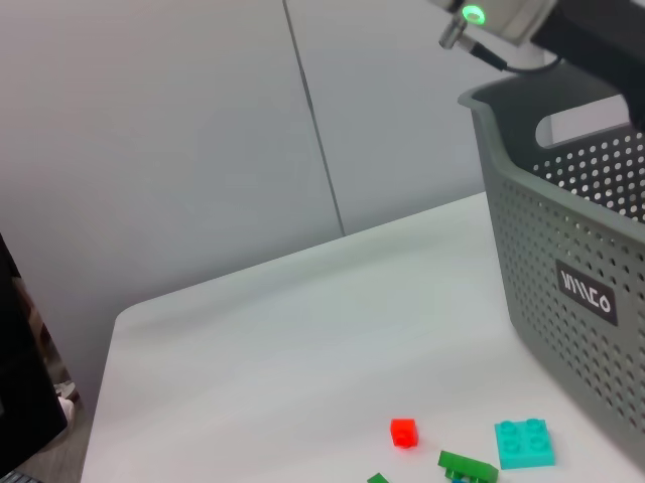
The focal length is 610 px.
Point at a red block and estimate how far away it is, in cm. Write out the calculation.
Location: (403, 432)
Endpoints: (404, 419), (404, 448)
Size in the image = 448 - 419 = 29 px
Real size ≈ 1.9 cm
Distance from the camera = focal length * real size / size in the image = 610 * 1.9 / 29 = 40.0 cm
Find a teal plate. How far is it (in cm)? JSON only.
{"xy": [523, 443], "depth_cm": 37.7}
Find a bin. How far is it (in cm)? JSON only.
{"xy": [564, 221], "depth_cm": 33.8}
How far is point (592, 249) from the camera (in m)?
0.317
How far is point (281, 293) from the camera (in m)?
0.683
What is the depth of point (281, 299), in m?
0.669
